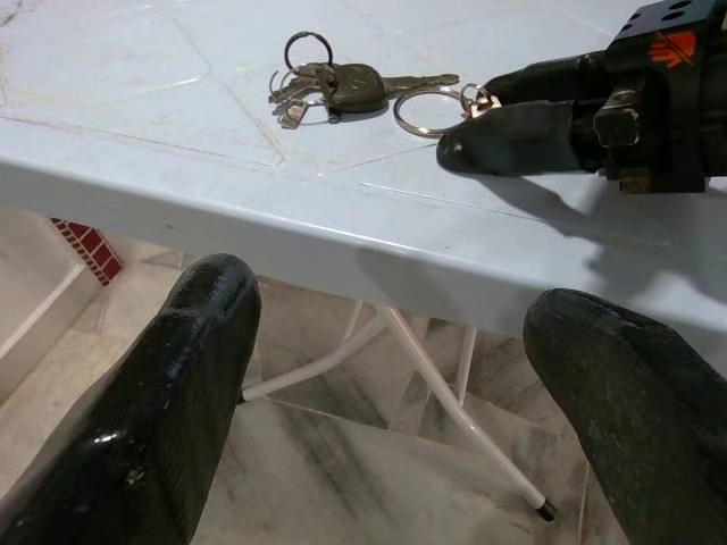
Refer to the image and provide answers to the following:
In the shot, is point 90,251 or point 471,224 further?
point 90,251

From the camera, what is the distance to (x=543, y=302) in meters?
0.097

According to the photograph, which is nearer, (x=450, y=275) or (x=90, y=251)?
(x=450, y=275)

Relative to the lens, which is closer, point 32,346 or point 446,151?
point 446,151

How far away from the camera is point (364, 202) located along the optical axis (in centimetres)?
19.7

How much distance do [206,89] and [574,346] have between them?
9.43 inches

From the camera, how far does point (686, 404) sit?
0.061 m

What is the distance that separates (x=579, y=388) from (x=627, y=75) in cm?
10.7

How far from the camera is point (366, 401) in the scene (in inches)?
35.10

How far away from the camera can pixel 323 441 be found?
85.6 cm

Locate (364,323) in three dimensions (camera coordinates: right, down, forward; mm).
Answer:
(-7, 107, 956)

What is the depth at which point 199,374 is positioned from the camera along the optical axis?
67 mm

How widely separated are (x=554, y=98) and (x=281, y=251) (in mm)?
127

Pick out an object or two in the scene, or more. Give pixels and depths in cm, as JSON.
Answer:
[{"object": "keys", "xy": [340, 85], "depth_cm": 23.2}]

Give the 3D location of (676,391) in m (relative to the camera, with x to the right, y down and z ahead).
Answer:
(0.042, 0.016, 0.063)

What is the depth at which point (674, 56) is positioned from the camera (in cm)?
13.0

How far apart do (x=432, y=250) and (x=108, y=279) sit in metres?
1.063

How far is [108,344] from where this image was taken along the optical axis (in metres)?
0.965
